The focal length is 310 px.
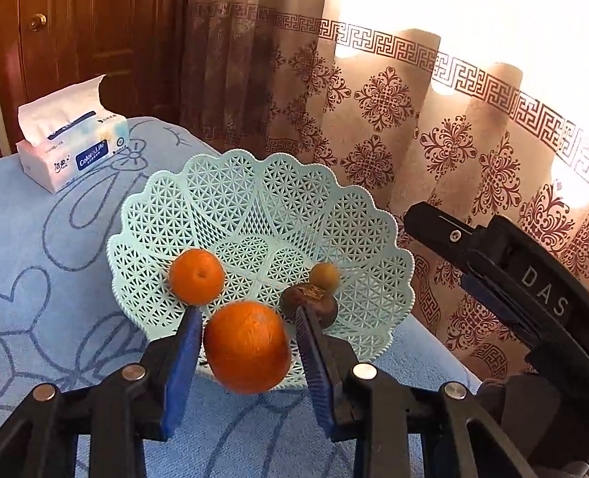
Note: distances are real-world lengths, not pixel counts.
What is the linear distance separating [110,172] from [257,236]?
194 mm

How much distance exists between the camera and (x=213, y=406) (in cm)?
16.8

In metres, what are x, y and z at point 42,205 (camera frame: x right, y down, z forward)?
(-0.264, -0.035, 0.247)

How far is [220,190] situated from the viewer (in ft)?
0.917

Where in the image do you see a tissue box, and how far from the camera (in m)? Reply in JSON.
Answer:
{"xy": [71, 149], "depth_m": 0.265}

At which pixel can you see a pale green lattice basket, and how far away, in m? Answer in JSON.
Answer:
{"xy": [262, 204], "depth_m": 0.294}

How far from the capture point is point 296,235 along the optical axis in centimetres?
29.0

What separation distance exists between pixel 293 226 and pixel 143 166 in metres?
0.194

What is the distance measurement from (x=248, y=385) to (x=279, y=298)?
0.137 meters

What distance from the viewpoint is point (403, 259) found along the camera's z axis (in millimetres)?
228

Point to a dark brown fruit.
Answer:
(309,302)

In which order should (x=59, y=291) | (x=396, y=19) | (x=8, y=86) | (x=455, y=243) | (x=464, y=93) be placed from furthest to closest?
(x=8, y=86) > (x=396, y=19) > (x=464, y=93) > (x=59, y=291) > (x=455, y=243)

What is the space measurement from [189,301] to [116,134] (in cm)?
25.6

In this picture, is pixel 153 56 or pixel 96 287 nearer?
pixel 96 287

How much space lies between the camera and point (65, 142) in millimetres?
260

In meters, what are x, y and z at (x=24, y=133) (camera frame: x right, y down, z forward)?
(-0.293, -0.118, 0.229)

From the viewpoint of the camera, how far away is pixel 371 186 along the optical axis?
737 mm

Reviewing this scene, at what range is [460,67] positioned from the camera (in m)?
0.358

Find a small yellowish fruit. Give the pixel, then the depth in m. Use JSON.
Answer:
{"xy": [324, 275], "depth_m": 0.235}

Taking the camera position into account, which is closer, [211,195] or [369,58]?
[211,195]

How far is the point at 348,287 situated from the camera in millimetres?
250
